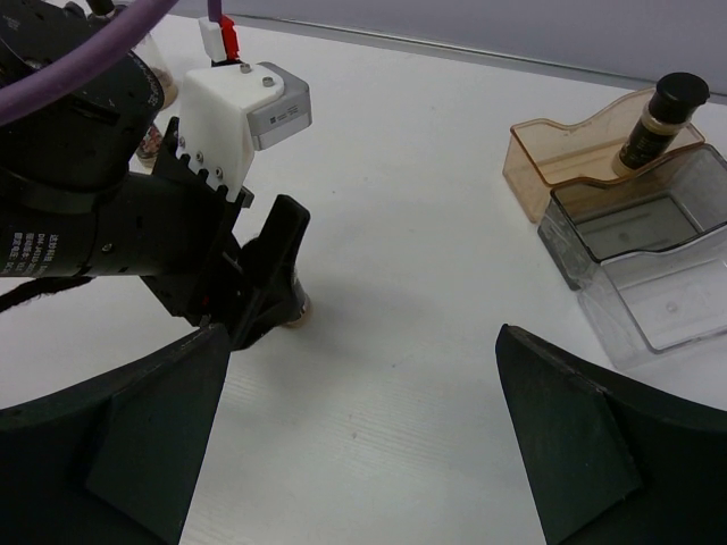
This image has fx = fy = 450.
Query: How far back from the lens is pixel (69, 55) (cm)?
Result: 13.3
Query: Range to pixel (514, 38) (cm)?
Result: 56.4
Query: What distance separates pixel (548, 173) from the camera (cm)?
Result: 47.5
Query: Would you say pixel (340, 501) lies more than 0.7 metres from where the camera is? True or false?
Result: false
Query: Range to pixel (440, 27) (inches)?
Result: 23.1
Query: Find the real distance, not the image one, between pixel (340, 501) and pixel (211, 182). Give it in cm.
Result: 26.0
